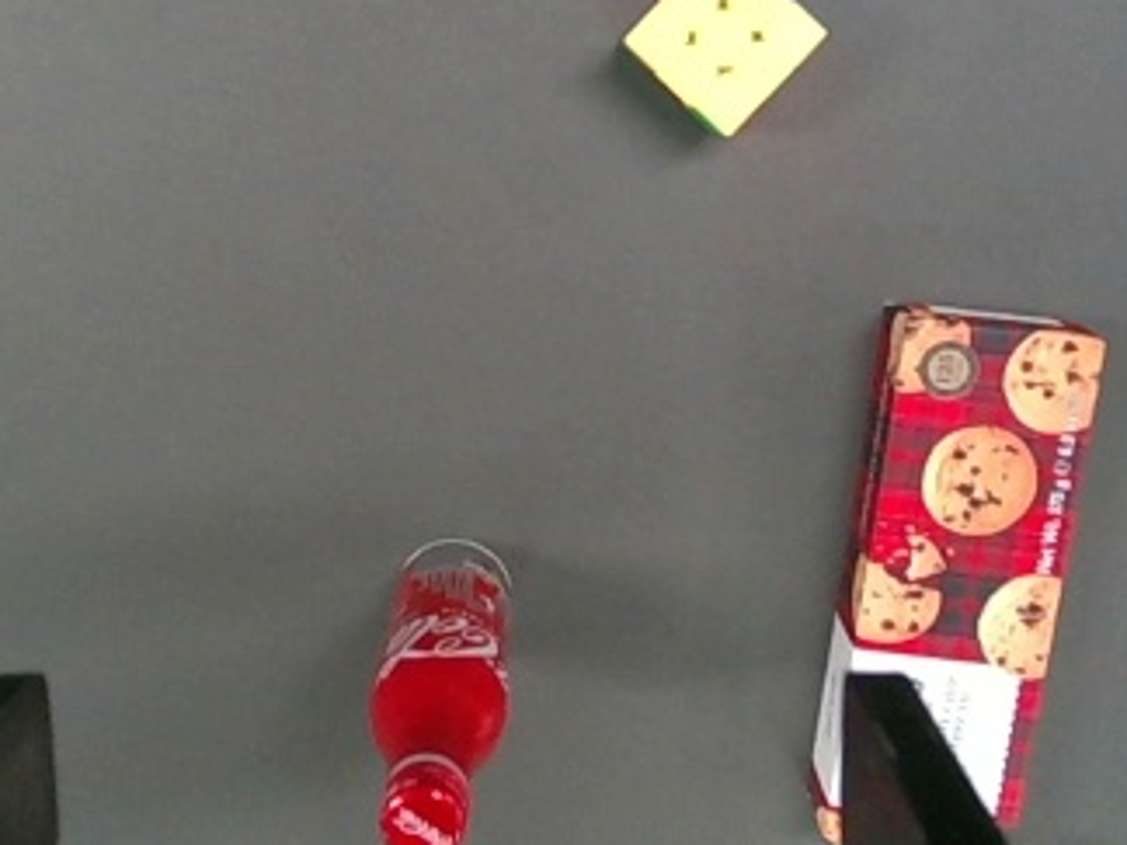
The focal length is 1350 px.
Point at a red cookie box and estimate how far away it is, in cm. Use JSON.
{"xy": [982, 394], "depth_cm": 55.5}
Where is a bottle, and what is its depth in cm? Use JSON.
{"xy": [443, 672], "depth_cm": 48.9}
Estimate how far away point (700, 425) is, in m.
0.599
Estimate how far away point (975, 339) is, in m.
0.552
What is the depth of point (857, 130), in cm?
58.0
